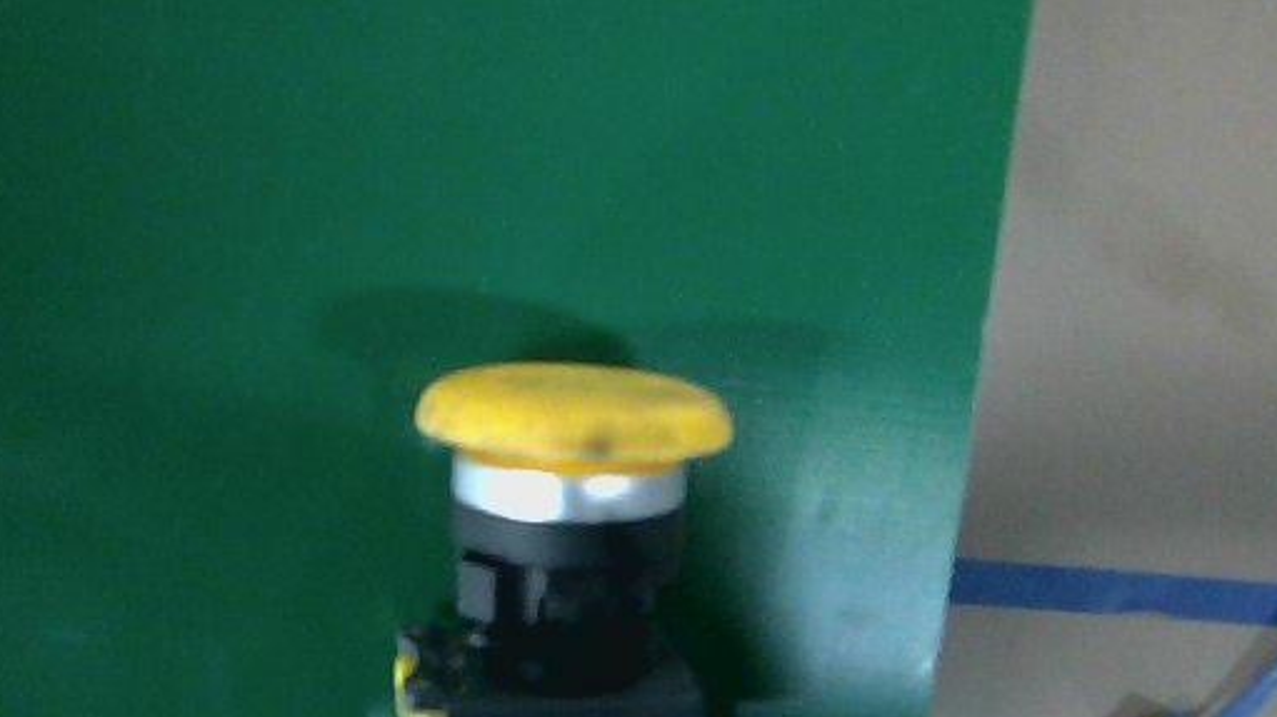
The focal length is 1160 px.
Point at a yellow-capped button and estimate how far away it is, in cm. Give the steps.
Pixel: (571, 420)
Edge pixels: (416, 418), (728, 418)
Apparent size = 728 - 416 = 312 px
Actual size ≈ 3.9 cm
Distance = focal length * actual size / apparent size = 1160 * 3.9 / 312 = 14.5 cm
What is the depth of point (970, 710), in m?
0.256
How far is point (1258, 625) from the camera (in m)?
0.263
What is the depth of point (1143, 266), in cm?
24.8
